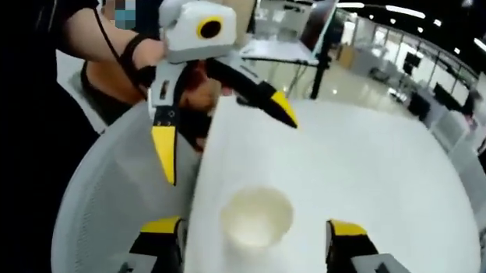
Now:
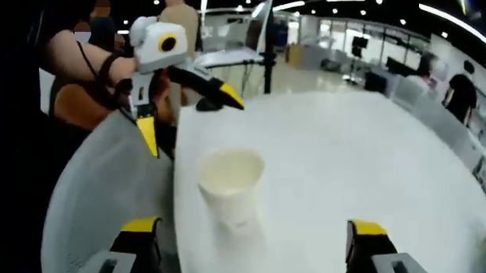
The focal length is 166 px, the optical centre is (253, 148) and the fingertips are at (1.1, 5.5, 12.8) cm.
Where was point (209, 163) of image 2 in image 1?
[237, 198]
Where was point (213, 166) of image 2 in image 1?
[240, 203]
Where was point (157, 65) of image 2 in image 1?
[192, 55]
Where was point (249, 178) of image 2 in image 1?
[274, 230]
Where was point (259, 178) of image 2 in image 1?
[285, 234]
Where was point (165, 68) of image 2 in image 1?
[202, 60]
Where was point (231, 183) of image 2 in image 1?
[255, 228]
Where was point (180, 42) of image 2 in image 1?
[226, 30]
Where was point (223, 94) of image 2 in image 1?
[273, 104]
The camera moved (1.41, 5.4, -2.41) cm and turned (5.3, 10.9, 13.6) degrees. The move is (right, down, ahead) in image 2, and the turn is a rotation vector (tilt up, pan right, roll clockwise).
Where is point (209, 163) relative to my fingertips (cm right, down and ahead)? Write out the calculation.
In image 1: (237, 198)
Lens distortion: small
Without the rotation = (237, 198) rotated by (-5.3, -10.9, -13.6) degrees = (218, 223)
Parallax in y = 223 - 163 = 60 px
Pixels from centre = 223 - 148 = 75 px
Depth = (focal length · move down - pixels from centre · move ahead) / parallax = (166 · 5.4 - 75 · (-2.41)) / 60 = (896.4 - (-180.75)) / 60 = 1077.15 / 60 = 18.0 cm
Right of the camera = (x - centre x) · depth / focal length = (209 - 253) · 18.0 / 166 = -4.8 cm
Down from the camera = (y - centre y) · depth / focal length = (163 - 148) · 18.0 / 166 = 1.6 cm
Offset = (right, down, depth) - fingertips = (-4.8, 1.6, 18.0) - (1.1, 5.5, 12.8) = (-5.9, -3.9, 5.2) cm
Between the fingers? no
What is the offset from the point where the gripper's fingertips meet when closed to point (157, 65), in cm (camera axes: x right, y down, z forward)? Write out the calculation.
In image 1: (192, 55)
Lens distortion: too large to triangulate
Depth by eye ≈ 18.5 cm
Right of the camera ≈ -13.6 cm
Down from the camera ≈ -11.8 cm
Offset = (right, down, depth) - fingertips = (-13.6, -11.8, 18.5) - (1.1, 5.5, 12.8) = (-14.7, -17.3, 5.7) cm
Between the fingers? no
